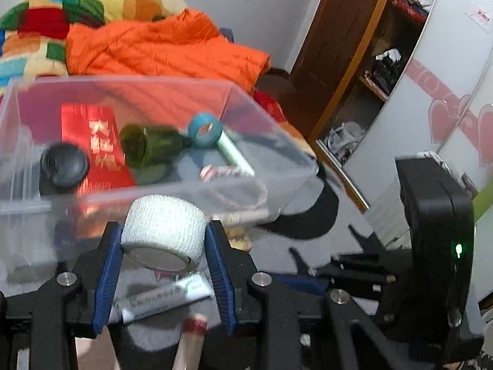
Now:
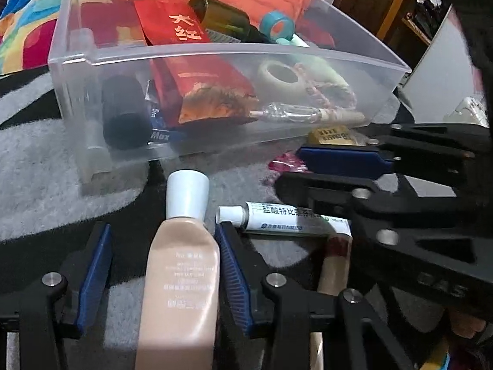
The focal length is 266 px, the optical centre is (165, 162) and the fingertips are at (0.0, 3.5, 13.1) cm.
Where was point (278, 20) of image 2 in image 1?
[206, 122]
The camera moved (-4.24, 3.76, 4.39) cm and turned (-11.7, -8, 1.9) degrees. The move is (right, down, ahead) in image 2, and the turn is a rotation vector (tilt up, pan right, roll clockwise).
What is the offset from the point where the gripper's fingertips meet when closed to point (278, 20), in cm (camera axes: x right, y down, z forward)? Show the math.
Same point in image 1: (206, 122)
Lens distortion: too large to triangulate
Estimated depth: about 24.0 cm
Right of the camera: about 12.2 cm
Down from the camera: about -15.3 cm
Offset = (right, down, depth) - fingertips = (12.2, -15.3, 24.0) - (0.0, 3.5, 13.1) = (12.2, -18.8, 10.9) cm
Between the fingers? no
